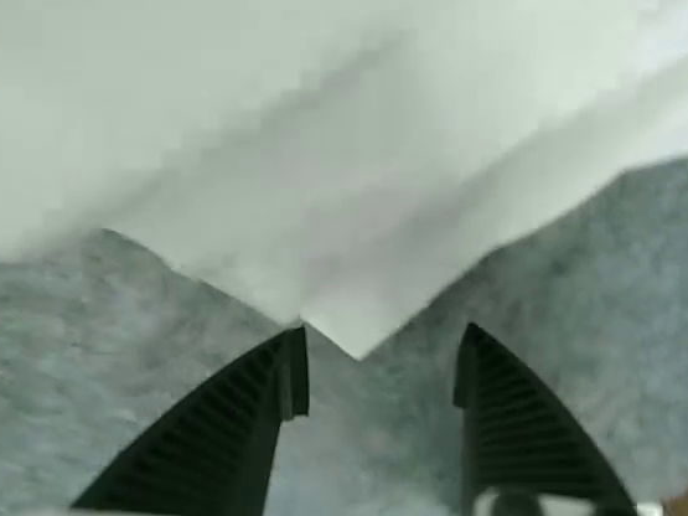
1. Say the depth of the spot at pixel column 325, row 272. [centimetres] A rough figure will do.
14 centimetres
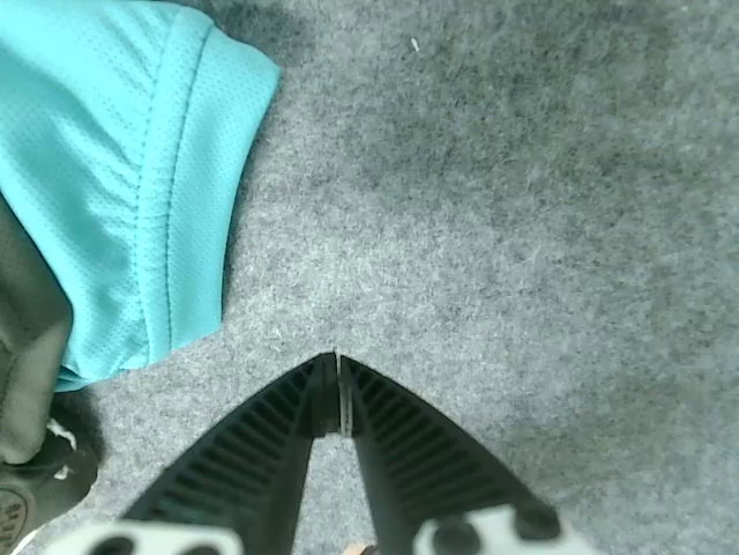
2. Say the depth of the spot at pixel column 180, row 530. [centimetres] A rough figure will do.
8 centimetres
